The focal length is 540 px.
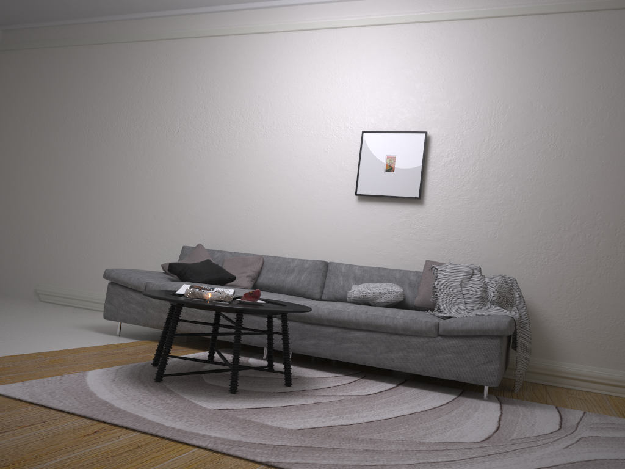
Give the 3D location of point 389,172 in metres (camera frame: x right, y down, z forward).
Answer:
(0.47, -0.53, 4.61)

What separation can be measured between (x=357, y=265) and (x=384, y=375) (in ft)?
3.29

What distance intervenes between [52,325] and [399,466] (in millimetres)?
3488

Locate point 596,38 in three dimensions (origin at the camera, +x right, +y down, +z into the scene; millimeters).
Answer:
(2036, -1523, 4196)

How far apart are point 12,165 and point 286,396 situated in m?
5.31

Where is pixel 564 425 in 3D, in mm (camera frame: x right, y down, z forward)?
(1179, 973, 2768)

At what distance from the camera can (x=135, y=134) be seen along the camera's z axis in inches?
226

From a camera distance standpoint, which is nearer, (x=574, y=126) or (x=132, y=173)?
(x=574, y=126)

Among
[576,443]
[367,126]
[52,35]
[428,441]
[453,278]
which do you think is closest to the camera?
[428,441]

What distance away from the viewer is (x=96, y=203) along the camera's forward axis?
5.82 metres

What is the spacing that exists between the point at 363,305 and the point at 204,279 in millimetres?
1279

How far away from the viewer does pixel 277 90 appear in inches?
204

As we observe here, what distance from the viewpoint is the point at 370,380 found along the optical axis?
3.41m

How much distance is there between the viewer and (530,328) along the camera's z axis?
415 centimetres

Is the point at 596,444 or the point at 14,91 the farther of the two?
the point at 14,91

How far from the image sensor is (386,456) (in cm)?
197

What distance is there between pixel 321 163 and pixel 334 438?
124 inches

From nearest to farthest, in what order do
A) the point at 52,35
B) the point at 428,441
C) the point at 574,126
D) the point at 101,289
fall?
1. the point at 428,441
2. the point at 574,126
3. the point at 101,289
4. the point at 52,35

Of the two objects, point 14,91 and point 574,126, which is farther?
point 14,91

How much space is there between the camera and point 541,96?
4.30 meters

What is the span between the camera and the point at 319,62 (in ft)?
16.5

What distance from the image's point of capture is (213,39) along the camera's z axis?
18.1 ft

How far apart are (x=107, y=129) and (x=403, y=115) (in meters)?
3.30
